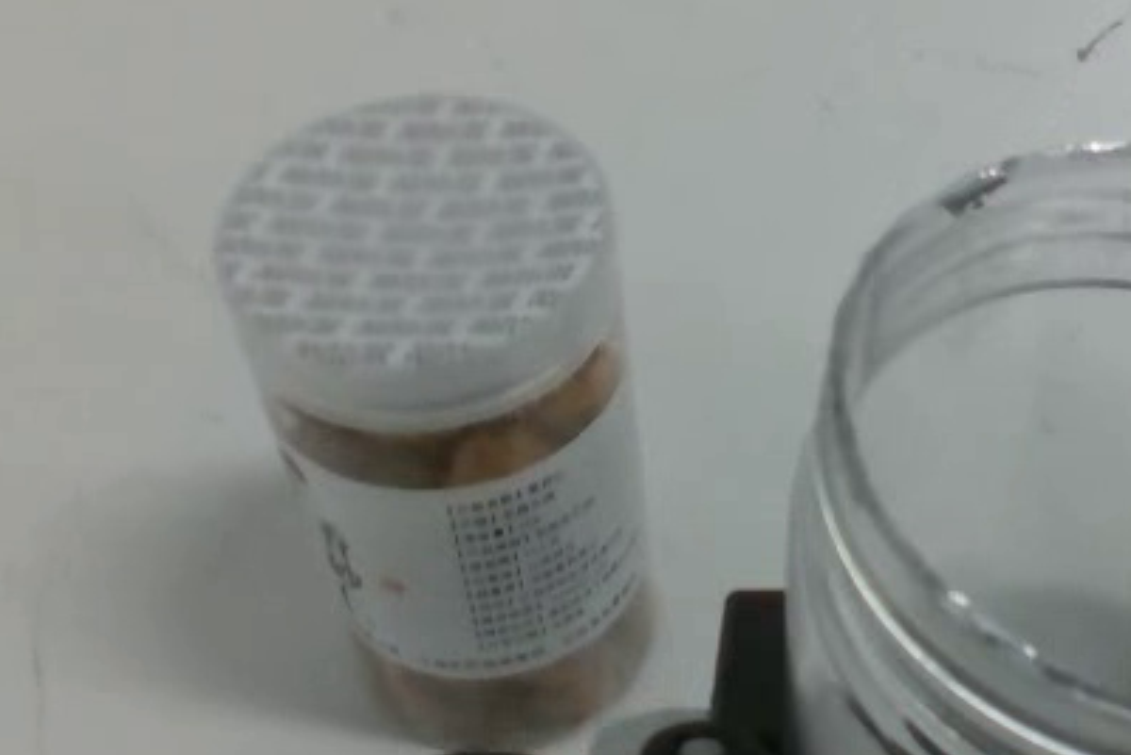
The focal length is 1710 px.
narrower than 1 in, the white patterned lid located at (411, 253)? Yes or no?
No

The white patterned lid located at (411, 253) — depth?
10.8 in

